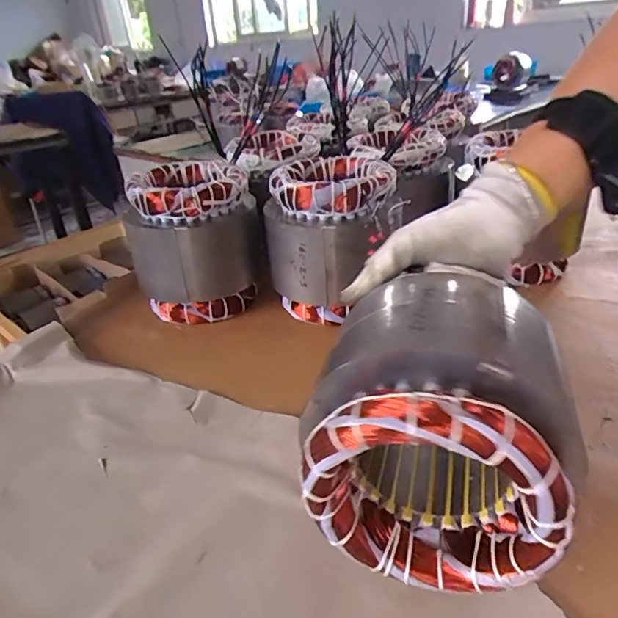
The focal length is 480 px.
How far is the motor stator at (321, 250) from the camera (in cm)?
54.9
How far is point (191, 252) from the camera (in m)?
0.518
